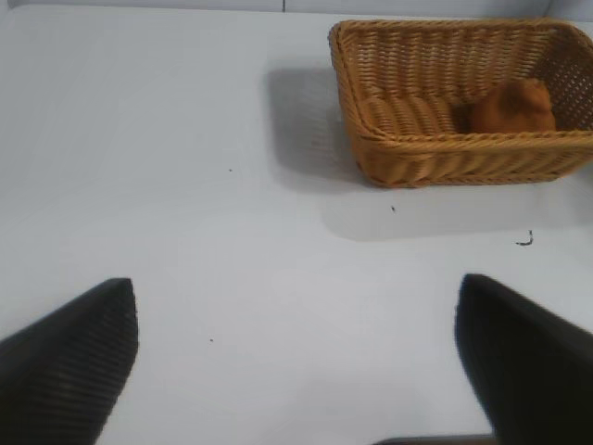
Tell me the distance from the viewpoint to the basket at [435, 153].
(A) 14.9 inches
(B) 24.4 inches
(A)
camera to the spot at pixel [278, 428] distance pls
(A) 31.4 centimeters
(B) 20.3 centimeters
(A)
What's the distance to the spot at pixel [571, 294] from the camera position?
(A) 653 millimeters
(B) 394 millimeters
(B)
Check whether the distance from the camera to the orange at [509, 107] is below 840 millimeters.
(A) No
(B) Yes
(B)
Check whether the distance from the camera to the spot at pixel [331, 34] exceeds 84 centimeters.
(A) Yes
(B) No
(B)
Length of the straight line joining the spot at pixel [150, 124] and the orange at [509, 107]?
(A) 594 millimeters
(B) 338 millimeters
(B)
